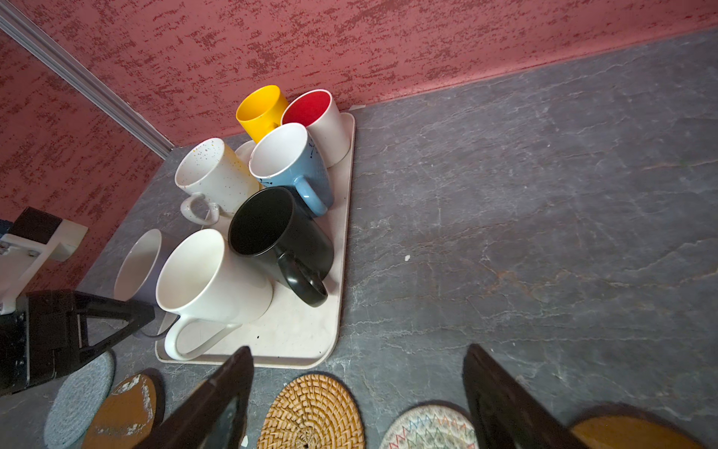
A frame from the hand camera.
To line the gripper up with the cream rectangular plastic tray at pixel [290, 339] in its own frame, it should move 7.0 centimetres left and 15.6 centimetres down.
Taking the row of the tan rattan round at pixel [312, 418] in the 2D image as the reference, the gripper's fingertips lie above it.
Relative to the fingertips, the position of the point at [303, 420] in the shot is lower.
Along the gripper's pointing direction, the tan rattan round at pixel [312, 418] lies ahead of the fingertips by 7.0 centimetres.
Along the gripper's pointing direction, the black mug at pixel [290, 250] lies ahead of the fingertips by 14.8 centimetres.
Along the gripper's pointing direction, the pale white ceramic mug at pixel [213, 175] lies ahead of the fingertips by 28.1 centimetres.
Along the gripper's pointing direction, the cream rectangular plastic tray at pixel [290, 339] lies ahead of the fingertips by 13.7 centimetres.
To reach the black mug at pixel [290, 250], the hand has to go left.
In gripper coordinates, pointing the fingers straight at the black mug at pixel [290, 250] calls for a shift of 6.1 centimetres left and 5.1 centimetres down.
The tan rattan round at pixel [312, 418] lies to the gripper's left.
